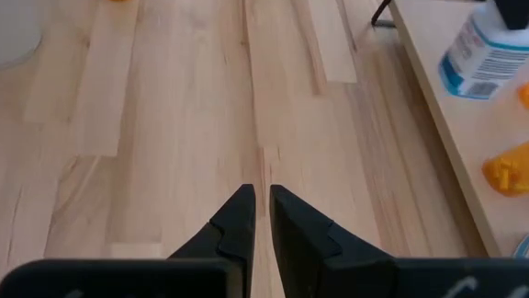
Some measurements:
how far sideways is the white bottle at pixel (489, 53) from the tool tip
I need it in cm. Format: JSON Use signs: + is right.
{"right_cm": 18.2}
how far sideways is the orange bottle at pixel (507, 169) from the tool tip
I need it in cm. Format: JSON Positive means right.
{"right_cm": 23.4}
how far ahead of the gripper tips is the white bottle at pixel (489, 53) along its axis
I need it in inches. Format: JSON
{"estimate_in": 5.5}
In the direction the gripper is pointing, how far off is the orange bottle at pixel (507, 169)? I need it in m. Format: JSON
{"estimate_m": 0.147}
